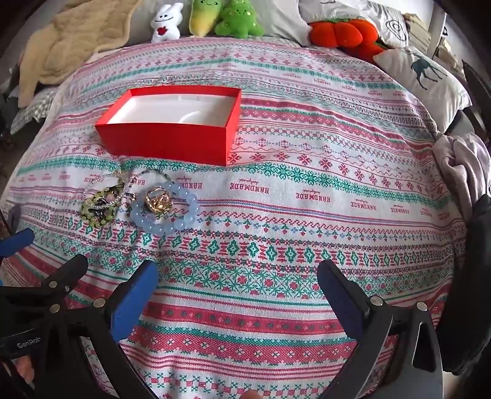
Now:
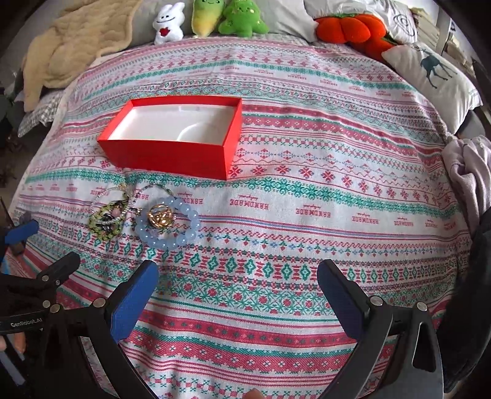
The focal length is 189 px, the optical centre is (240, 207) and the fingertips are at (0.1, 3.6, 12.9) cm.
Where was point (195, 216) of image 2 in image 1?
[194, 200]
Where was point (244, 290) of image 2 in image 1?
[248, 273]
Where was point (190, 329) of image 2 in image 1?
[189, 319]
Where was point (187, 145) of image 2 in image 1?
[187, 127]
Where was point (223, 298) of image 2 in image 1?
[227, 281]
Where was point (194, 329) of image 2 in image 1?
[194, 319]
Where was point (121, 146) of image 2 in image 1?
[119, 131]
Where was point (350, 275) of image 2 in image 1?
[354, 258]
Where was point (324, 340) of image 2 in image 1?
[333, 325]
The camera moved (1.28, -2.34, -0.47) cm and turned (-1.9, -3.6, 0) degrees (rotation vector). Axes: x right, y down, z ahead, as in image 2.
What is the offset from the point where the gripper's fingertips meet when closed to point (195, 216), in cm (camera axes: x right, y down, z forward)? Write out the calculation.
In image 1: (194, 200)
Lens distortion: small
Corrected for the turn = (194, 200) rotated by (1.9, 3.6, 0) degrees = (206, 194)
Shift in y = 194 - 216 = -22 px
Pixels from centre = 194 - 207 = -13 px
Depth = (focal length * move down - pixels from centre * move ahead) / shift = (189 * (-2.34) - (-13) * (-0.47)) / (-22) = (-442.26 - 6.11) / (-22) = -448.37 / (-22) = 20.4 cm
Right of the camera = (x - centre x) * depth / focal length = (195 - 240) * 20.4 / 189 = -4.9 cm
Down from the camera = (y - centre y) * depth / focal length = (216 - 207) * 20.4 / 189 = 1.0 cm
From the fingertips = (right, down, depth) - fingertips = (-4.9, 1.0, 20.4) - (0.1, 3.6, 12.9) = (-5.0, -2.6, 7.5) cm
Between the fingers? no
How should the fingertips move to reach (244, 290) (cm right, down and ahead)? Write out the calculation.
In image 1: (248, 273)
Lens distortion: too large to triangulate
Depth by eye ≈ 15.5 cm
Right of the camera ≈ 0.3 cm
Down from the camera ≈ 7.3 cm
From the fingertips = (right, down, depth) - fingertips = (0.3, 7.3, 15.5) - (0.1, 3.6, 12.9) = (0.2, 3.7, 2.6) cm
Between the fingers? no
